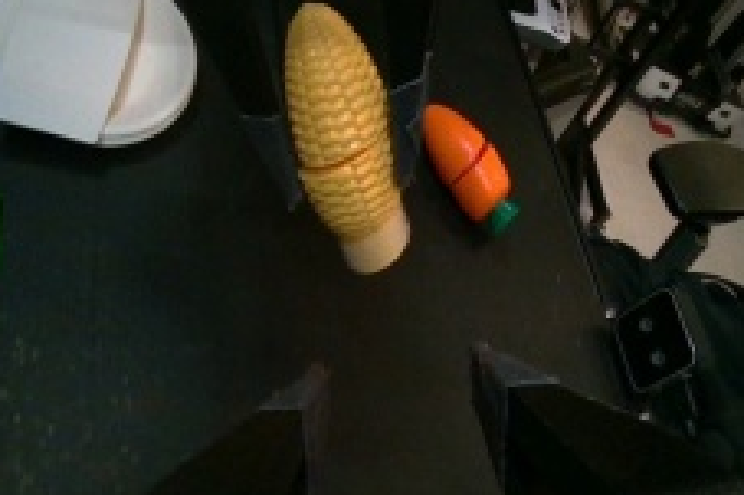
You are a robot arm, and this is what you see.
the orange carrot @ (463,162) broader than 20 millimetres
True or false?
true
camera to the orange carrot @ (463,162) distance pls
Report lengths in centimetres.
34 centimetres
